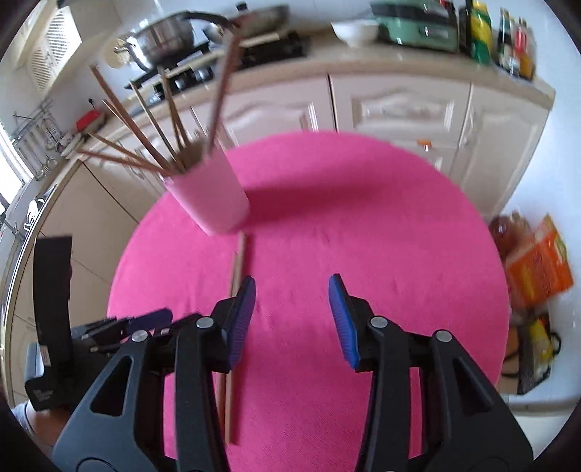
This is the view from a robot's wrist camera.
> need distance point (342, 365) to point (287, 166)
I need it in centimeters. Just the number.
28.0
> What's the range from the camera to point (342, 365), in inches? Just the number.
6.7
